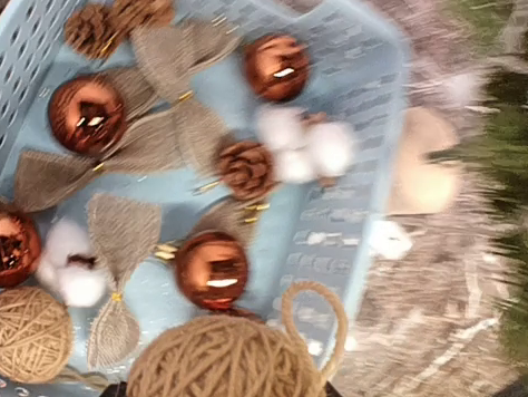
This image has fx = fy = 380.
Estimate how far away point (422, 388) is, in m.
0.292
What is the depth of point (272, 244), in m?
0.255
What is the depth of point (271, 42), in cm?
22.2
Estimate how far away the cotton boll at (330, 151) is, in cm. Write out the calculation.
True span ≈ 3.1 cm
Opposite edges: (330, 123), (330, 176)
Apparent span = 176 - 123 = 53 px
Distance from the camera = focal length · true span / apparent span = 380 · 3.1 / 53 = 22.2 cm
